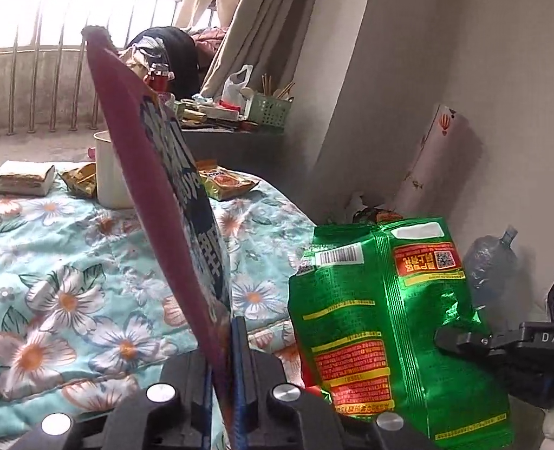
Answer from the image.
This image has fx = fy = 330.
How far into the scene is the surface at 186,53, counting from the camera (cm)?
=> 142.3 centimeters
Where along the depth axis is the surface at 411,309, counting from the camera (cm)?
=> 23.2 centimeters
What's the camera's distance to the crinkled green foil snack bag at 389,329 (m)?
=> 0.229 meters
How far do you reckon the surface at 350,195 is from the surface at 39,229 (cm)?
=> 160.4 centimeters
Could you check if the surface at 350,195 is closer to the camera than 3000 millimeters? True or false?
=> True
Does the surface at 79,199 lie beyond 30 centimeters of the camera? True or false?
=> True
